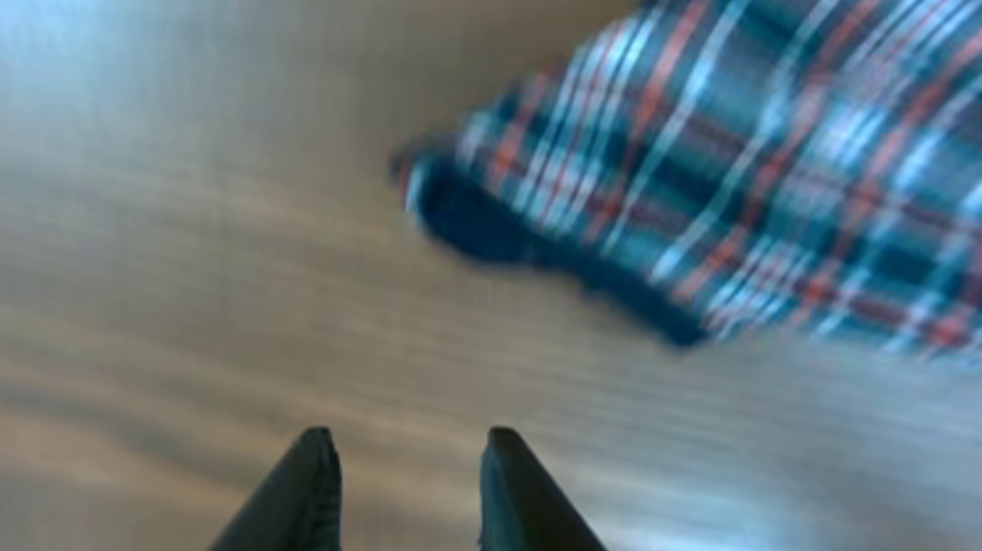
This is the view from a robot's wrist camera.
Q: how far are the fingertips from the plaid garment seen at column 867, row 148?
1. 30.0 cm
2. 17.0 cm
1. 30.0 cm
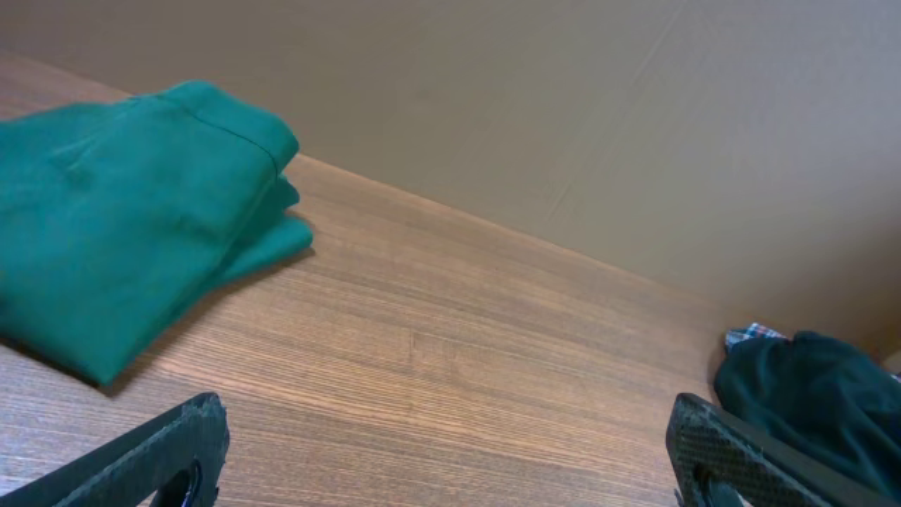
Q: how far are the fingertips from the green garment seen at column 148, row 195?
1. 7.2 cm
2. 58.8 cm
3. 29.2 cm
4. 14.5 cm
3. 29.2 cm
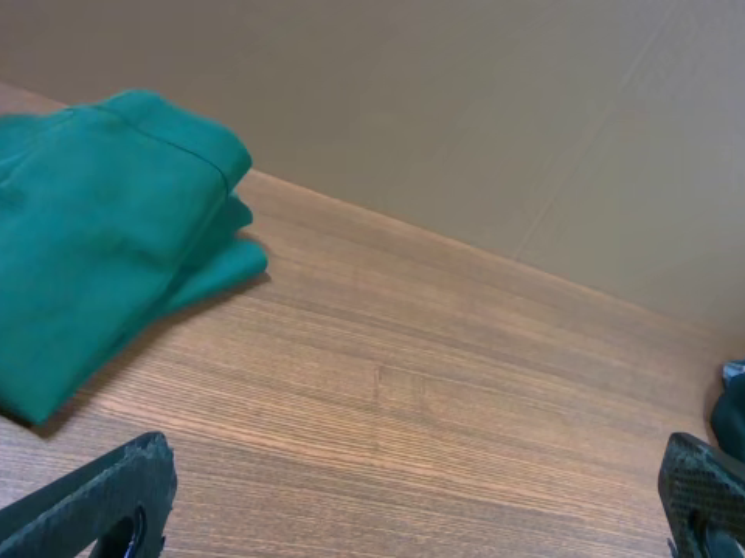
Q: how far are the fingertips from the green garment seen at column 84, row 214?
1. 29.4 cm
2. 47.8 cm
1. 29.4 cm
